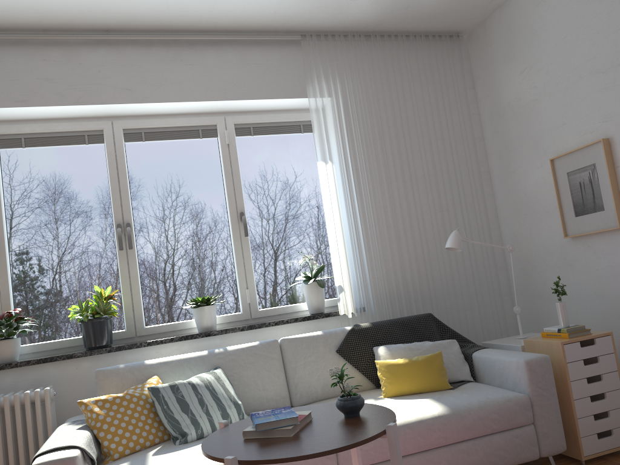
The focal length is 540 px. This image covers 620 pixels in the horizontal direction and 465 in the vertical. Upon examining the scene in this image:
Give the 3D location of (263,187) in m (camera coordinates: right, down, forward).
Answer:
(-0.34, -0.40, 3.89)

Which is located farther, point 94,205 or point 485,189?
point 485,189

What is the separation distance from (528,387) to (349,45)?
2.56 m

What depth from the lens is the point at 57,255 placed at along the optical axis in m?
3.45

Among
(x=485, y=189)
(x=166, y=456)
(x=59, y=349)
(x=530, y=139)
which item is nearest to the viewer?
(x=166, y=456)

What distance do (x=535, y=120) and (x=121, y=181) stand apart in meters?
2.81

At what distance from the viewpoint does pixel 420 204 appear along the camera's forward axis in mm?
3848

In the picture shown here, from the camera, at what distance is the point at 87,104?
337 cm

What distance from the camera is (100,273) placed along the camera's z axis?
3504mm

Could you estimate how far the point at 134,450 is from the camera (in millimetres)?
2508

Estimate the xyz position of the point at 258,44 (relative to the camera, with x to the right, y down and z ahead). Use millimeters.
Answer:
(-361, -1377, 3746)

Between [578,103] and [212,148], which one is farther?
[212,148]

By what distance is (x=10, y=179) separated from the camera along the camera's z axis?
3424mm

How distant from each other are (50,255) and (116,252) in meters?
0.40

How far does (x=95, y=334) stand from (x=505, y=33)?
11.2ft

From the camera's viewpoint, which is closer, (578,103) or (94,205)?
(578,103)

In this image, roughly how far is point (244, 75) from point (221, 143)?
0.49 m

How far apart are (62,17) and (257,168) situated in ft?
4.99

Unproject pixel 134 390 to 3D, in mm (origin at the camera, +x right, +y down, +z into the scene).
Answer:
(-902, 763, 2762)

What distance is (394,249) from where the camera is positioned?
377 centimetres

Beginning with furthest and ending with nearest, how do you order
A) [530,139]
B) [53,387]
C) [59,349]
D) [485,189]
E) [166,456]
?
[485,189]
[530,139]
[59,349]
[53,387]
[166,456]

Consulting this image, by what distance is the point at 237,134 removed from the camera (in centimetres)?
387

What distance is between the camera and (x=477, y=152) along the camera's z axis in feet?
13.4
